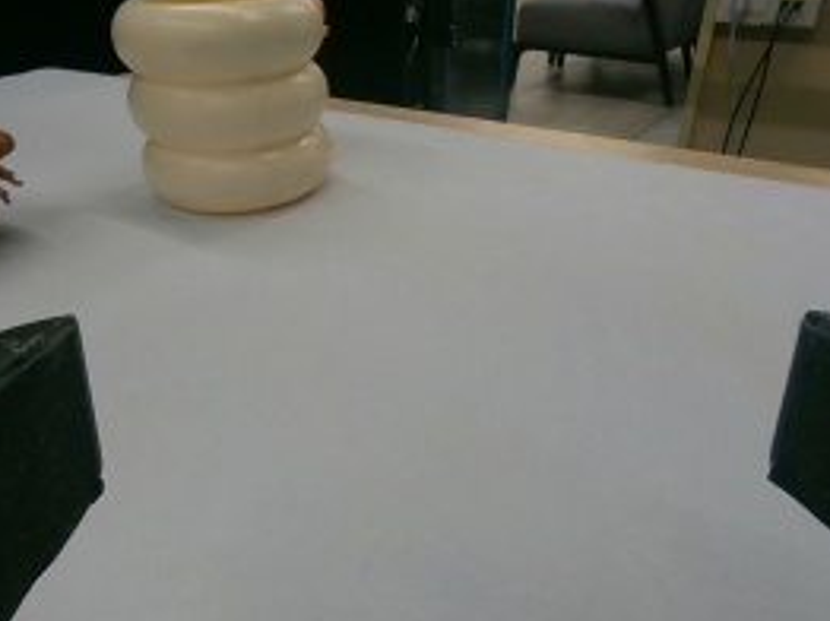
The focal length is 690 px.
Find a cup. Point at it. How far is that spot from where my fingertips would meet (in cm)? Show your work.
Where the fingertips would meet: pixel (439, 391), depth ≈ 11.2 cm
Cup: pixel (223, 99), depth ≈ 32.4 cm
Ahead = object depth - fingertip depth = 32.4 - 11.2 = 21.2 cm
Right of the fingertips ≈ -8.5 cm
Down from the fingertips ≈ -12.5 cm
Total distance = √(ahead² + right² + down²) = √(21.2² + (-8.5)² + (-12.5)²) = 26.0 cm
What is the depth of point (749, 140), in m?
1.405
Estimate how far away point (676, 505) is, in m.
0.183
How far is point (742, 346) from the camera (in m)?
0.244
